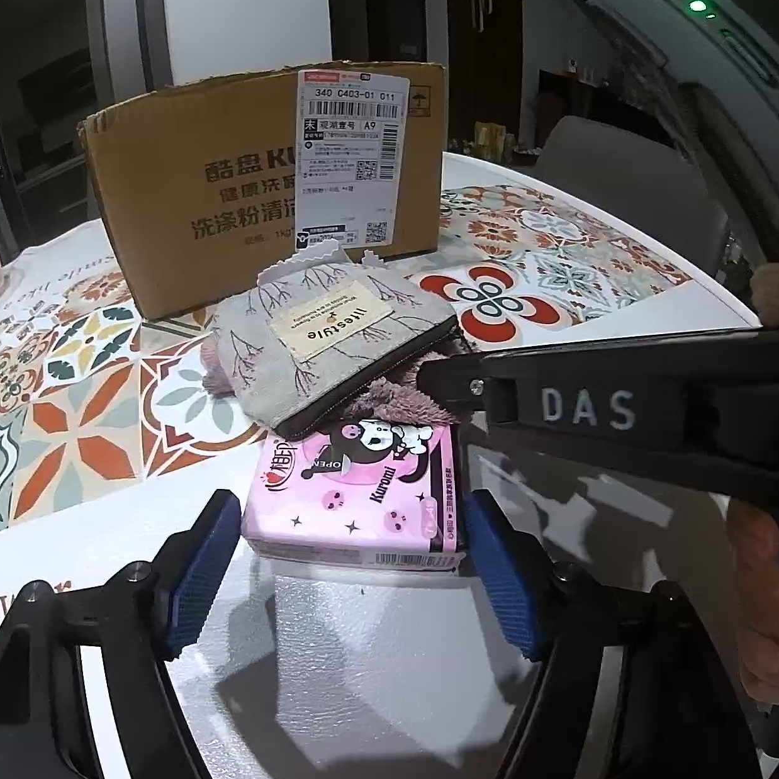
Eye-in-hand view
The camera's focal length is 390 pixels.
Estimate the camera's range to the pink tissue pack. In inches, please. No need to be exact. Answer: 5 in
The pink tissue pack less wide than 2 in? (Y/N) Answer: N
